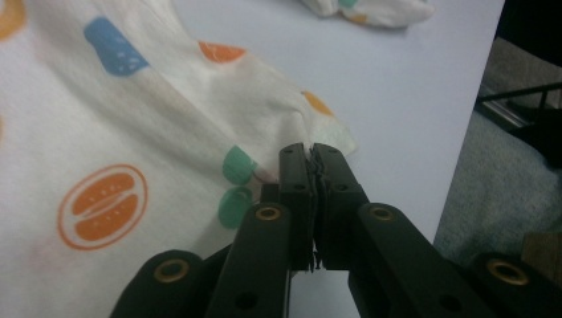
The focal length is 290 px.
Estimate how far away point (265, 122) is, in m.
0.112
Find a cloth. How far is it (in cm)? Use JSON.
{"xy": [393, 13], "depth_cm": 17.4}
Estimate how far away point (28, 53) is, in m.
0.121
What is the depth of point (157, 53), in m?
0.131
